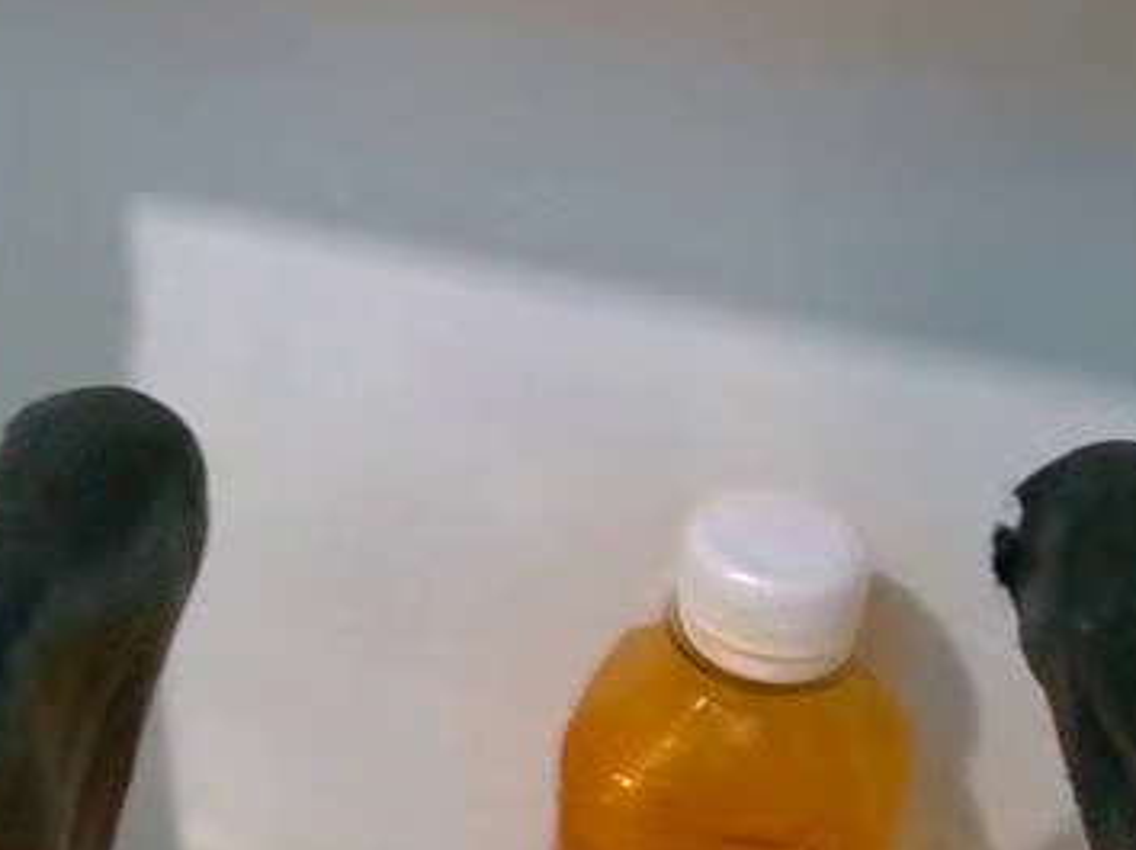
[request] Does the white cap seen at (778, 569) lie within pixel columns 0 to width / 2?
[reply] No
[request] If y counts upward from the bottom of the image, does min(y of the orange bottle seen at (733, 761), y of the white cap seen at (778, 569)) equal the y of the orange bottle seen at (733, 761)?
[reply] Yes
